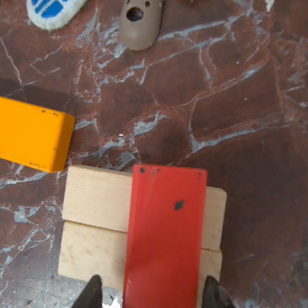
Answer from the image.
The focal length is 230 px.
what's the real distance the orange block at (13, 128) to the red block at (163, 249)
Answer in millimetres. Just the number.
92
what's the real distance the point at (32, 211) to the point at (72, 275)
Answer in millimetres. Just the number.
43
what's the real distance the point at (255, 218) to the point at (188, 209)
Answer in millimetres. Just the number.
45
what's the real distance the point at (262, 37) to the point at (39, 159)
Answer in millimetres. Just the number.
124
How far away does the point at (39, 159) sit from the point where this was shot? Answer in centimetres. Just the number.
11.4
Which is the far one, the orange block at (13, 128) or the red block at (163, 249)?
orange block
